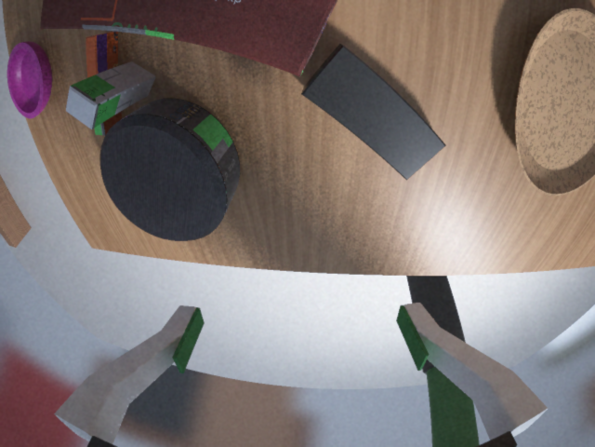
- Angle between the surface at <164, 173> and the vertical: 90°
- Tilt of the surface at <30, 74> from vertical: 90°
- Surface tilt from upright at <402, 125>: 90°
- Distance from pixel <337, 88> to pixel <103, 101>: 102 millimeters
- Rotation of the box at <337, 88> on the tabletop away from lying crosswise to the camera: 36°
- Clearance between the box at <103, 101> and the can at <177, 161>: 4 millimeters
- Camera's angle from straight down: 42°
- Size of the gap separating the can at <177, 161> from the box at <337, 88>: 47 millimeters
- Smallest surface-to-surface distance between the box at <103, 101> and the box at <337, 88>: 83 millimeters
